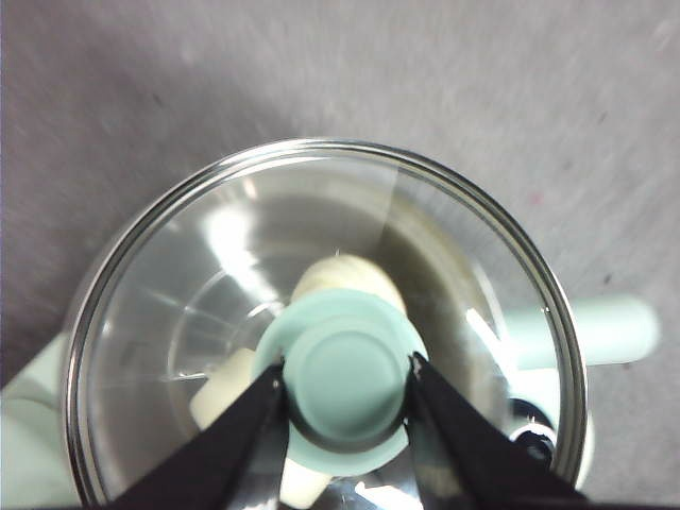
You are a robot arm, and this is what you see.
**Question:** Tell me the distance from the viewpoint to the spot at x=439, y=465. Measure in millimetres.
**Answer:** Approx. 90 mm.

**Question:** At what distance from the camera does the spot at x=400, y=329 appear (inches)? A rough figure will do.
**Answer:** Approx. 5 in.

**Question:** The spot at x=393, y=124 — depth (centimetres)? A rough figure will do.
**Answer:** Approx. 34 cm.

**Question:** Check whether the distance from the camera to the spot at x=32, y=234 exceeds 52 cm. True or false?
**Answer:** False.

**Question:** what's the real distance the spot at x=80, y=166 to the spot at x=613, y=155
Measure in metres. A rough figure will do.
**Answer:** Approx. 0.37 m.

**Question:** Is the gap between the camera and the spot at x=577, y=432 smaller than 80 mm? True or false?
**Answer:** False.

